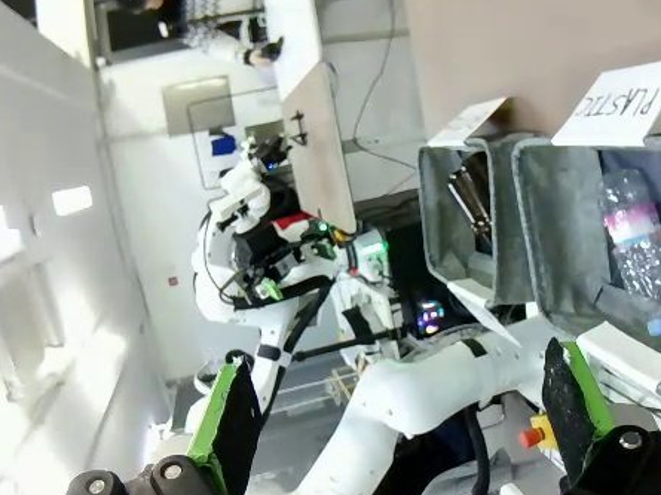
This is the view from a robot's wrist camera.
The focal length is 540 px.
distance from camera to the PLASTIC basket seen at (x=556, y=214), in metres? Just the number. 0.60
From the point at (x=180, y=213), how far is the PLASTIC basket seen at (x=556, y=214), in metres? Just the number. 5.25
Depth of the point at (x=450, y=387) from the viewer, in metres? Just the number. 0.88
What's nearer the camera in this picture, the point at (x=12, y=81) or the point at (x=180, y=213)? point at (x=12, y=81)
